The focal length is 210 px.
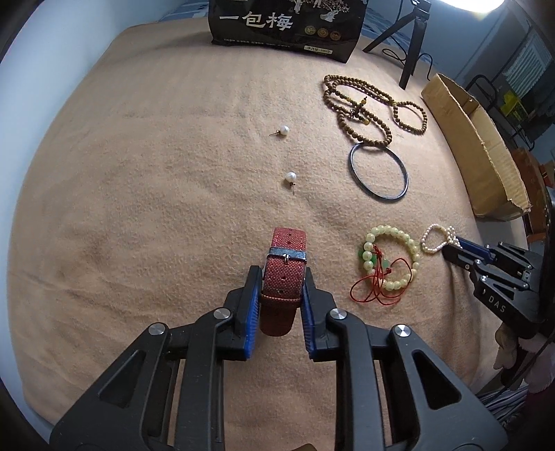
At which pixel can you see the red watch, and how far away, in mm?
(283,274), 100 mm

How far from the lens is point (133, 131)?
0.559ft

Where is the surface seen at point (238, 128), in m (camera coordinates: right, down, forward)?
(-0.038, -0.085, 0.187)

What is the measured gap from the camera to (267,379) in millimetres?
121

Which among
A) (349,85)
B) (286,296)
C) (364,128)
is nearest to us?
(286,296)

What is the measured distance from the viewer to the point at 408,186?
0.634ft

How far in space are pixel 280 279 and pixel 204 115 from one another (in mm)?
176

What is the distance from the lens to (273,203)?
0.17 metres

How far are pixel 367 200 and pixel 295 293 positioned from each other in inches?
4.75

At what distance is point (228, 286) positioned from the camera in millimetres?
140

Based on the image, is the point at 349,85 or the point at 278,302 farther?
the point at 349,85

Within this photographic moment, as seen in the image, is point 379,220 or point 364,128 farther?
point 364,128

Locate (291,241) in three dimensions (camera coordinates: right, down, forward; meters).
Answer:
(0.007, 0.012, 0.114)

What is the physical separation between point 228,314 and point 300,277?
38 mm

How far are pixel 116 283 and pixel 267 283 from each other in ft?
0.41

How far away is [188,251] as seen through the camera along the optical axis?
0.14 metres

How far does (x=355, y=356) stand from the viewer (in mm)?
54

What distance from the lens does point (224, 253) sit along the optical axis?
0.483 feet
